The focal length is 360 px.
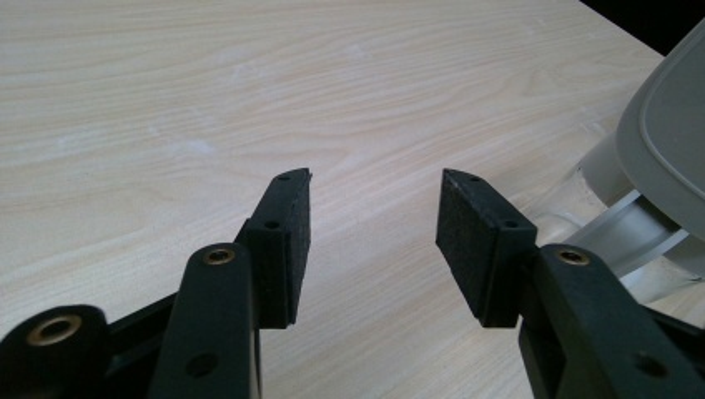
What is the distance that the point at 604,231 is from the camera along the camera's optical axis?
0.454ft

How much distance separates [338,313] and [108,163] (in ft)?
0.493

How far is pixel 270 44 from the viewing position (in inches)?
11.67

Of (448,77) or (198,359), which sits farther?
(448,77)

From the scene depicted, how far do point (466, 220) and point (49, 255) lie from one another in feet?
0.604

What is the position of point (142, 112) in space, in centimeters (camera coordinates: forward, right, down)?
(22.5, -13.2, -5.5)

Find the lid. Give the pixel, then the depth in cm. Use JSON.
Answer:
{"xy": [674, 142], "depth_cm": 11.9}

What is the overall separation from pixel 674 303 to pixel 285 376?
24.8cm

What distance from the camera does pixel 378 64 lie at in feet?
1.031

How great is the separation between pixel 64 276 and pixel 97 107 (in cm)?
11.2

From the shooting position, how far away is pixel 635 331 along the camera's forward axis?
55 millimetres

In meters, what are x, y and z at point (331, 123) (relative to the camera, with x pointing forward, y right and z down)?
(0.256, -0.015, -0.054)

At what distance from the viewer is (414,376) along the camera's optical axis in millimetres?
168

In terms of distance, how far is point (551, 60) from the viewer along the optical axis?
392 mm

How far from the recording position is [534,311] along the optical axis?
0.075 metres

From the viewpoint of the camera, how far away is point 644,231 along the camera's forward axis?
133mm

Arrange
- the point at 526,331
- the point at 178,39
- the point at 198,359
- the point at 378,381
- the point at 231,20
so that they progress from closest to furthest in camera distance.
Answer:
the point at 198,359 < the point at 526,331 < the point at 378,381 < the point at 178,39 < the point at 231,20

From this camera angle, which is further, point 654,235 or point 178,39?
point 178,39
